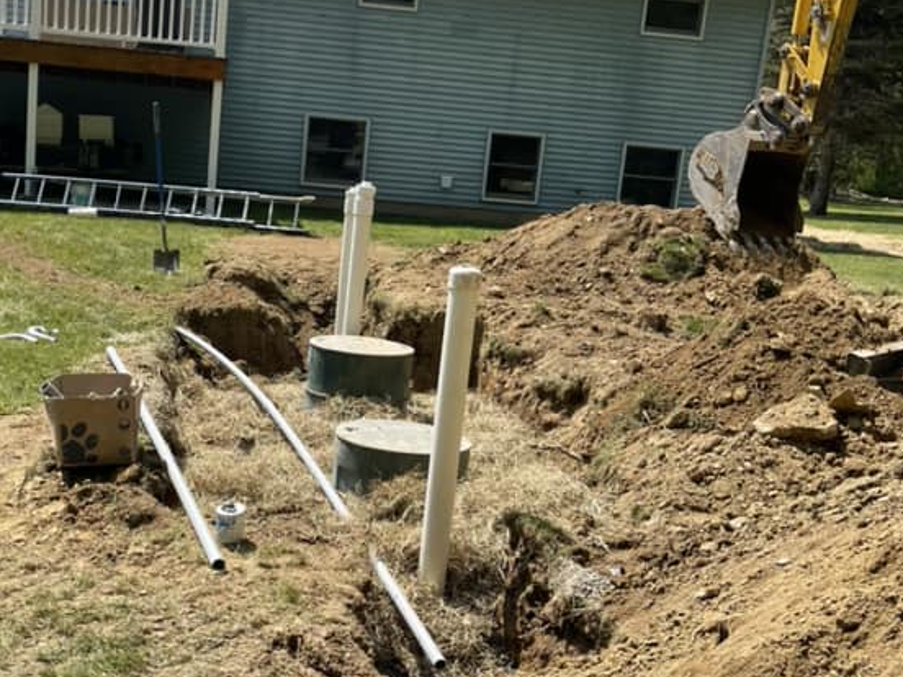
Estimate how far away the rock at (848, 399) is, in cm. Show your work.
Edges: (827, 404), (874, 404)
Real size: about 23.1 cm
Size in pixels = 874 - 827 = 47 px
Focal length: about 1260 px
Depth = focal length * real size / size in pixels = 1260 * 23.1 / 47 = 619.3 cm
